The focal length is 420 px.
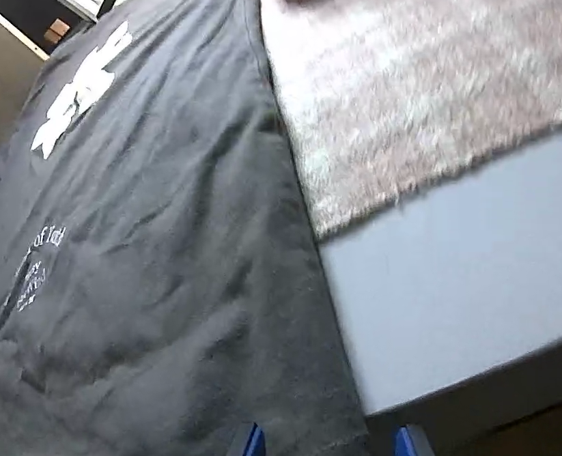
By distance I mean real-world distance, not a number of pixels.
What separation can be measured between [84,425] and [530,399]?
8.10 inches

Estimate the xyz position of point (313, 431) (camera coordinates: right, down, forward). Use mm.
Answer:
(9, 63, 120)

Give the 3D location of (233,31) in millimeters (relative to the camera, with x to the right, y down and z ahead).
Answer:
(-35, -138, 269)

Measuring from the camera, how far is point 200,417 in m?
0.145

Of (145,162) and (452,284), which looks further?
(145,162)

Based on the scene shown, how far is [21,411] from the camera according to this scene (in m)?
0.238

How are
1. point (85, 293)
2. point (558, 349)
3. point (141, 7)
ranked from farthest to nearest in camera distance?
1. point (141, 7)
2. point (85, 293)
3. point (558, 349)

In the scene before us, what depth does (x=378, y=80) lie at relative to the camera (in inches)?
6.90

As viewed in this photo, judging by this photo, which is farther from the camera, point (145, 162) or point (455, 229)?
point (145, 162)

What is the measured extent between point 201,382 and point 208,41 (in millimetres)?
237

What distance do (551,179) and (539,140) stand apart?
0.017 meters

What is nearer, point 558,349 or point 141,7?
point 558,349

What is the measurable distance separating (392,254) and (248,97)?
125mm

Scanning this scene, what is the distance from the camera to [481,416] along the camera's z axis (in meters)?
0.116

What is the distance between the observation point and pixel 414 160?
0.146m

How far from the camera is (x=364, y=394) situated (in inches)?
4.65

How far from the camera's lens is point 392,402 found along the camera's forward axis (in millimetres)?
112

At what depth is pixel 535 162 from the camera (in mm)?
120

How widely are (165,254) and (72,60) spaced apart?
536mm

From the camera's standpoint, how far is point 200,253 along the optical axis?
0.597ft

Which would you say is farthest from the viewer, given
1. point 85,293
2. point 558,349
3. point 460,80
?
point 85,293

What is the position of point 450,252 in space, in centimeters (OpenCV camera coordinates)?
(5.2, 0.6, 12.3)

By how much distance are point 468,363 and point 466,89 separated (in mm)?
105
